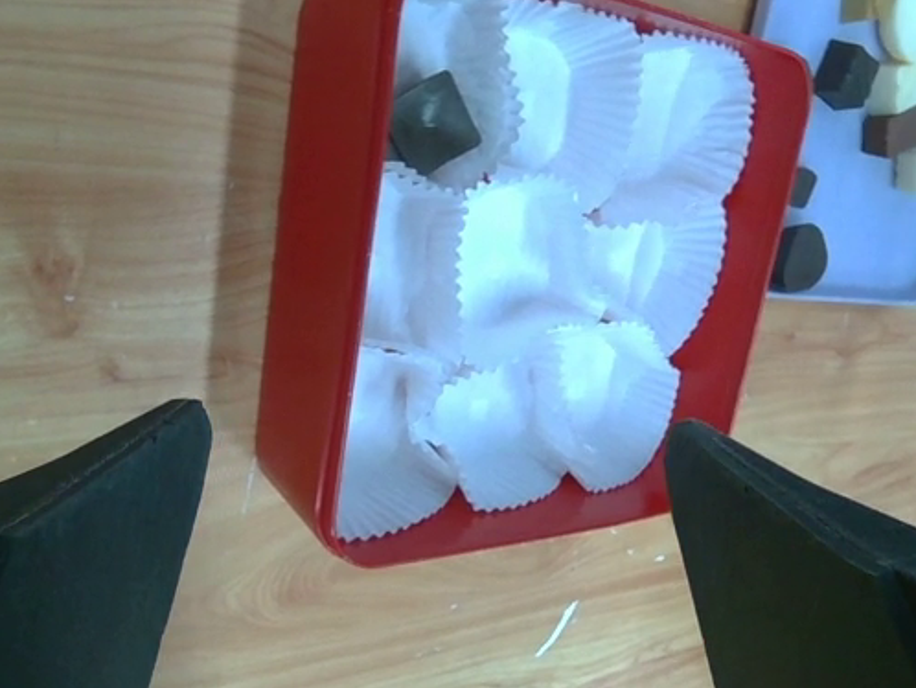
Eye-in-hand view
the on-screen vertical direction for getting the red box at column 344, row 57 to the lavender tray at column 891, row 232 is down
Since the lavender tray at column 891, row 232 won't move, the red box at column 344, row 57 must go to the right in the image to meet it.
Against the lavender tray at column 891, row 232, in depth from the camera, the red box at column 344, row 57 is closer.
